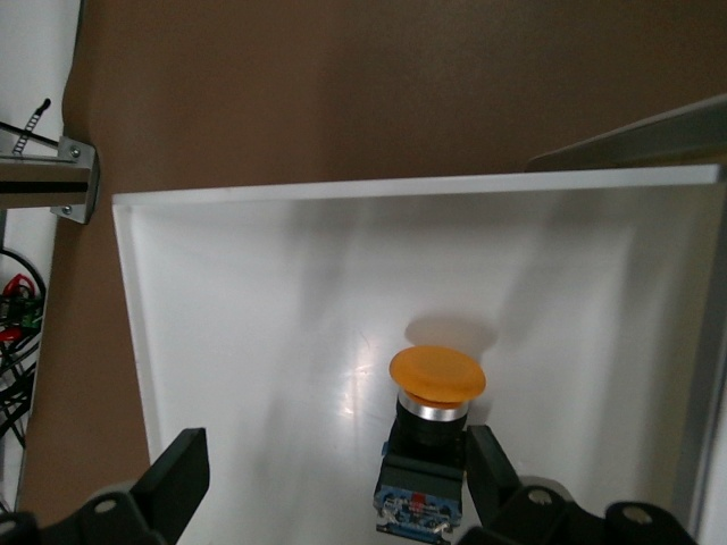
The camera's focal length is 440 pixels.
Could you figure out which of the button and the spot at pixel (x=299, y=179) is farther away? Between the button and the spot at pixel (x=299, y=179), the greater distance from the camera belongs to the spot at pixel (x=299, y=179).
